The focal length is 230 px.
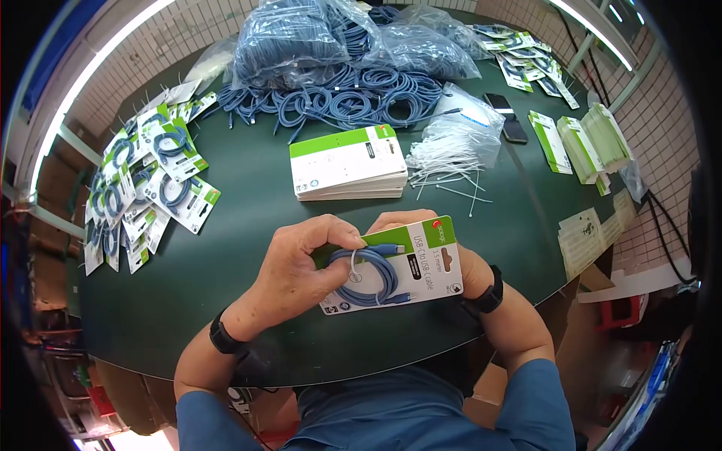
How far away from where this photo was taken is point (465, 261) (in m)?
0.26

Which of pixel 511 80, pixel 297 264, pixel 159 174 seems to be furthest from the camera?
pixel 511 80

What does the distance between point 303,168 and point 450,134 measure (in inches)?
11.05

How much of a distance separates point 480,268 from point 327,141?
30.8 centimetres

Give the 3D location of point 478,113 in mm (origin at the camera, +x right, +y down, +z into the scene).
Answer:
(265, -231, 399)

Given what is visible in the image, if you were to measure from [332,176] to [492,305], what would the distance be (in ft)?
0.98

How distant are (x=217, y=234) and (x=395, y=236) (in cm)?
34.4

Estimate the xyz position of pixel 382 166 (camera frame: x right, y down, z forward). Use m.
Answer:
(0.046, -0.087, 0.353)

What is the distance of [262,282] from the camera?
207 mm

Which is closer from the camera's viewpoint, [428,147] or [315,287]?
[315,287]

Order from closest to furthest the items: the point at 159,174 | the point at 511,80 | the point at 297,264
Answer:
the point at 297,264 < the point at 159,174 < the point at 511,80

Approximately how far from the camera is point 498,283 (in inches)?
10.17

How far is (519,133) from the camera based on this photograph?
0.41 metres

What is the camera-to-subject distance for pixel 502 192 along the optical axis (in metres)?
0.39

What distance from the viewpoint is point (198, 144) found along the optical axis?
453 mm

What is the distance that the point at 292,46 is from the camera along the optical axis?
0.34 metres

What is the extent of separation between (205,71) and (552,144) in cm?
107.7

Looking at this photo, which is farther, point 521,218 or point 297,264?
point 521,218

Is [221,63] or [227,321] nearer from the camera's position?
[227,321]

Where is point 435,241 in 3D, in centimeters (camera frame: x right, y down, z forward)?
(8.1, 1.9, 21.8)

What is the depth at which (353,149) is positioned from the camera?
0.37 metres

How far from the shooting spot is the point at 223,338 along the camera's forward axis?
21.2 cm

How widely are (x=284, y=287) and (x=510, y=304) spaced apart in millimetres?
289
